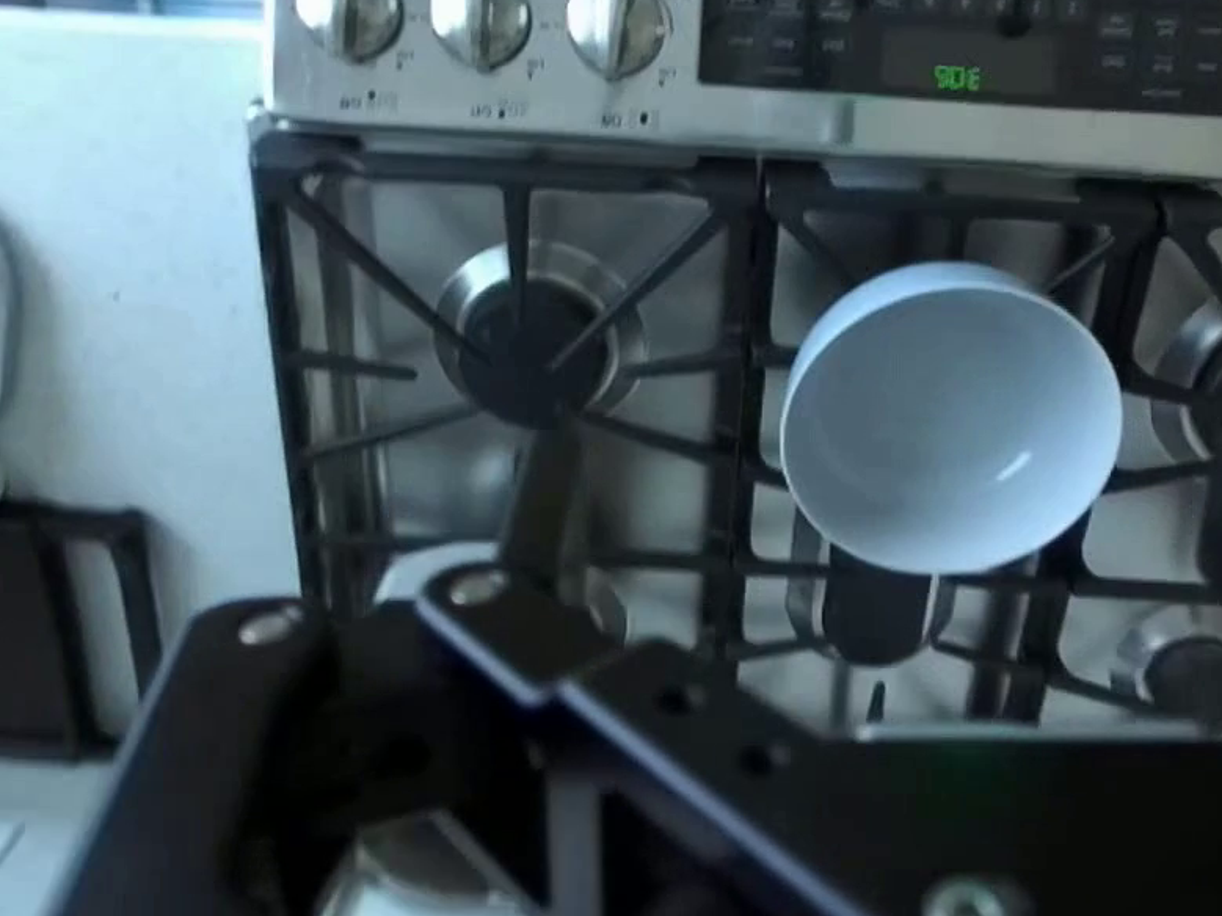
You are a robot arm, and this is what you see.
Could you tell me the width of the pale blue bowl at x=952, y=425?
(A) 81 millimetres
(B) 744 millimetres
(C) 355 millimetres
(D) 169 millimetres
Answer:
D
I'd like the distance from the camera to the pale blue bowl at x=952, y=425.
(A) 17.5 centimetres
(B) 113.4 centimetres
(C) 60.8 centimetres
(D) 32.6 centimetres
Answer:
C
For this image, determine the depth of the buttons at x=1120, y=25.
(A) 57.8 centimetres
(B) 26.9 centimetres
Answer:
A
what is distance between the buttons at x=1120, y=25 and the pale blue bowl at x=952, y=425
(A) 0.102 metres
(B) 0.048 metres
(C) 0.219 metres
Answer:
C
